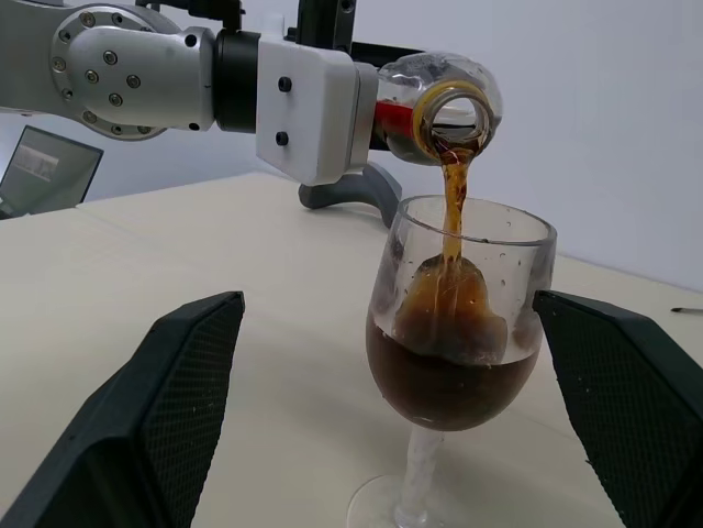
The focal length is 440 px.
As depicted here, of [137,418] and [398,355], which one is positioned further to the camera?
[398,355]

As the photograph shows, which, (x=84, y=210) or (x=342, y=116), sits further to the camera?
(x=84, y=210)

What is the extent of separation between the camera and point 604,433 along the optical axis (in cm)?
7.6

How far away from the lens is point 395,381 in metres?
0.17

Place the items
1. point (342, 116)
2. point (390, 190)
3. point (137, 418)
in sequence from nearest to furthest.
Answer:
point (137, 418), point (342, 116), point (390, 190)

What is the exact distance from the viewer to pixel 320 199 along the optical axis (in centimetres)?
70.1

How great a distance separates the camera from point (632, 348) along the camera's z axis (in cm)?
7.0

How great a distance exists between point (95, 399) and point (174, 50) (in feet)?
0.57

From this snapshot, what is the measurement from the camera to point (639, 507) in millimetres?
68

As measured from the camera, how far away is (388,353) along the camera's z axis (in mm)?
170

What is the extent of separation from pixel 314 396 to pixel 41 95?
24.4cm

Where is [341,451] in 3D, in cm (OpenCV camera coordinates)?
(-0.5, 12.1, 28.1)

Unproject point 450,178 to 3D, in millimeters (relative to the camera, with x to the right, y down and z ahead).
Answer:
(38, -32, 164)

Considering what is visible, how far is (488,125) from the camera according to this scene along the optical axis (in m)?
0.16

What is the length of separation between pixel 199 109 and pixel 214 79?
0.02 metres

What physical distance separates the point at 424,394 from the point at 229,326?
9.5 cm

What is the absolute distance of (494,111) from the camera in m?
0.16

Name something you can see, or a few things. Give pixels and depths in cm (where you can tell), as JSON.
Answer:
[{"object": "glass", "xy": [456, 331]}, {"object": "dark brown drink", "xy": [453, 210], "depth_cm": 16.6}]
